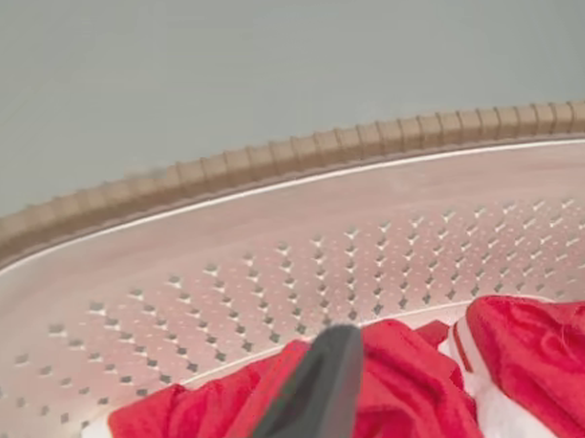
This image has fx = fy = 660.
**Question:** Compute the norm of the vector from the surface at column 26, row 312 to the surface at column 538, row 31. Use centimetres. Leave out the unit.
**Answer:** 33.0

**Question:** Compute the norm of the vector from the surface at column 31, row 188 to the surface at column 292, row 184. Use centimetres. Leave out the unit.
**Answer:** 21.8

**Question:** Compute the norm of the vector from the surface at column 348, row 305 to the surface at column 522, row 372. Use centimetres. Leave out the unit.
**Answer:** 8.3

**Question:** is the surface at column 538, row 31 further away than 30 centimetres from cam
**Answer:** yes

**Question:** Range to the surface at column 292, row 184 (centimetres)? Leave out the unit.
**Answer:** 21.9

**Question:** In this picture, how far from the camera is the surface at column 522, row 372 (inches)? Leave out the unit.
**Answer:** 9.2

